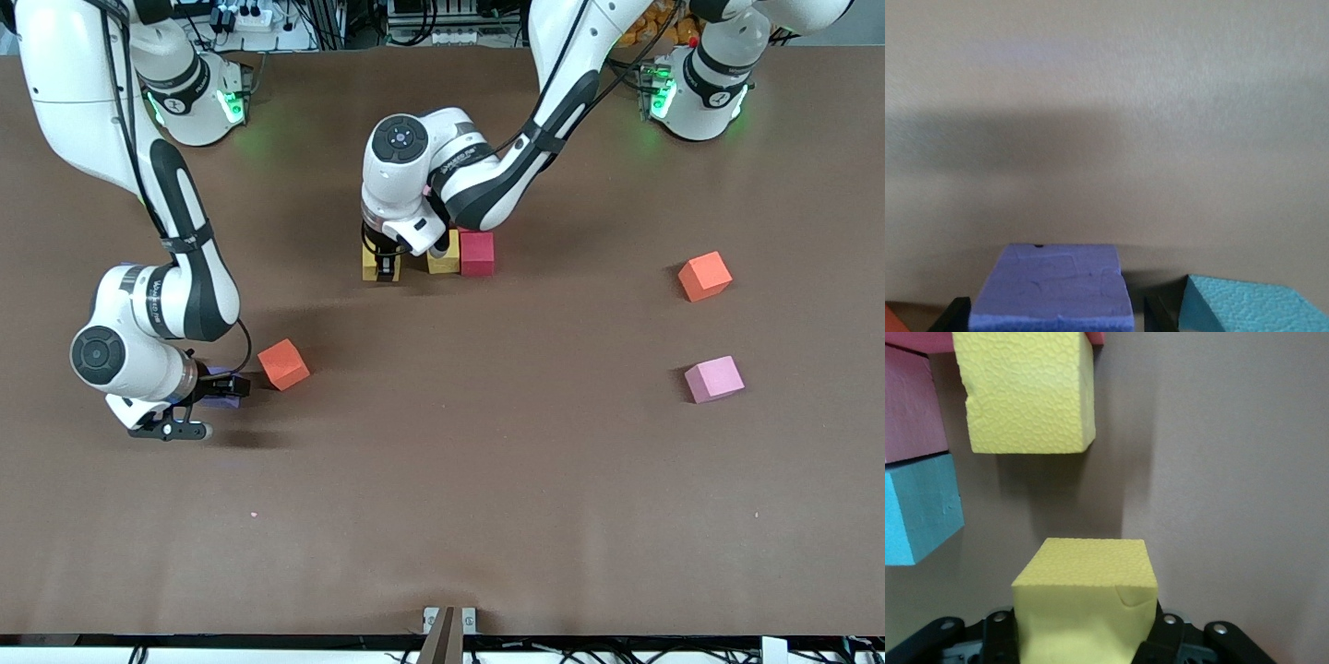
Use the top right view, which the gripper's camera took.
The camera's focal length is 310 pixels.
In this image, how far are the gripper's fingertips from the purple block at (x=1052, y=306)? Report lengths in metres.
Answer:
0.054 m
